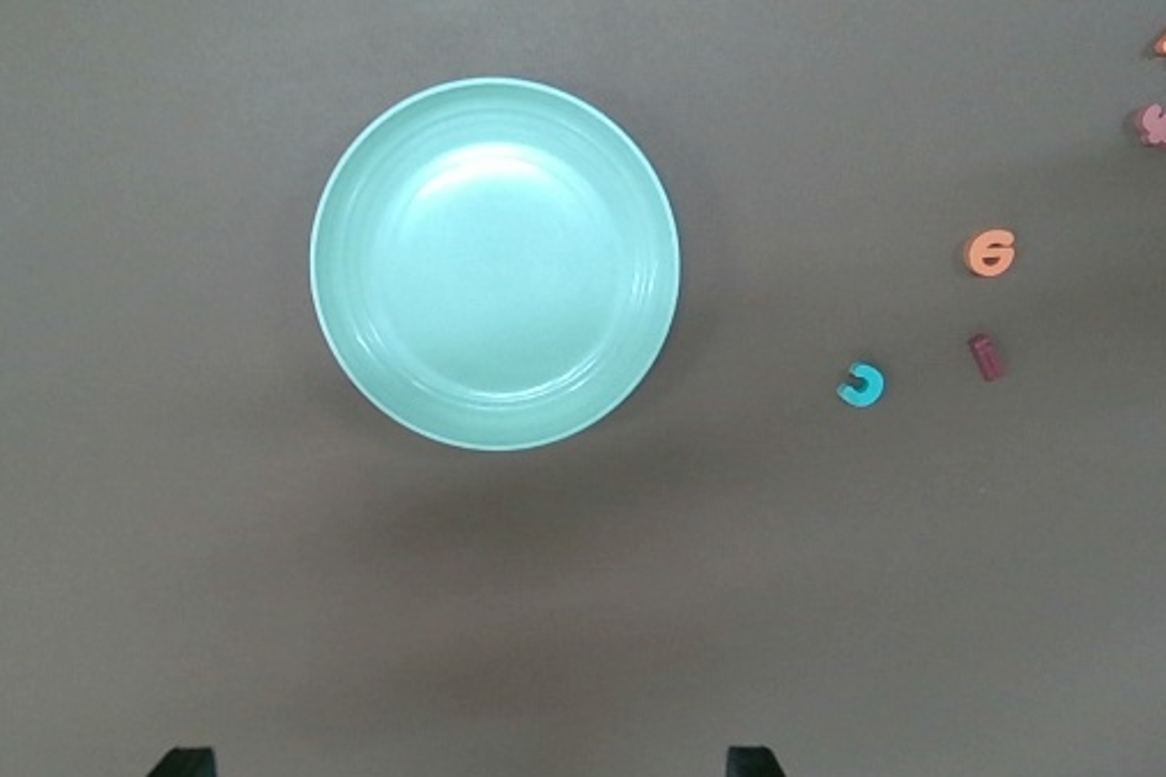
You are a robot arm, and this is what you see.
The physical width of the green plate at (500, 251) comes out to twenty centimetres.
The green plate at (500, 251) lies at roughly forty-nine centimetres from the camera.
